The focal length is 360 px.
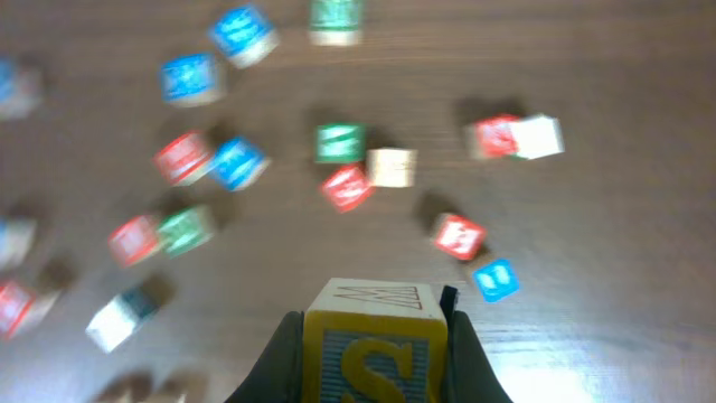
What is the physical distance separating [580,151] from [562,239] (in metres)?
0.083

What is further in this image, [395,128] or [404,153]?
[395,128]

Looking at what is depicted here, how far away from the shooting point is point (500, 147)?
0.997ft

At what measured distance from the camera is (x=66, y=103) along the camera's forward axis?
0.334 meters

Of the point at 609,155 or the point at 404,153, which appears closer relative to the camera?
the point at 404,153

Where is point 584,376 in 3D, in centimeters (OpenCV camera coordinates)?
(21.9, 16.8, 34.3)

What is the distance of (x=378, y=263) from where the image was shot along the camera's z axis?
339 millimetres

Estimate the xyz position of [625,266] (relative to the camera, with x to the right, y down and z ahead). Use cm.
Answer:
(25.6, 6.3, 33.9)

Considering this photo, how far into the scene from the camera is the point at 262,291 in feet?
1.117

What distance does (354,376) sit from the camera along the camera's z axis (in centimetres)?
7.1

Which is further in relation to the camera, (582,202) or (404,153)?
(582,202)

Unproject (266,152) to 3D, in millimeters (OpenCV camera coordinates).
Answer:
(-81, -44, 335)

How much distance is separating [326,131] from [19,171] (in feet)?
0.962

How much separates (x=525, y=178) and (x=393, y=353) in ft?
1.013

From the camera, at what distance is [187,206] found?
33.7 centimetres

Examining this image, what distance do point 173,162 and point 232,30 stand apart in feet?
0.396

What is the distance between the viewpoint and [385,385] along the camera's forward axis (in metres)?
0.071

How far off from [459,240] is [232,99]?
0.239 meters

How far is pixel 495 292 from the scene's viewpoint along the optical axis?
12.12 inches

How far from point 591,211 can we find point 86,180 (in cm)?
47.3

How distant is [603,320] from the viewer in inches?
13.43
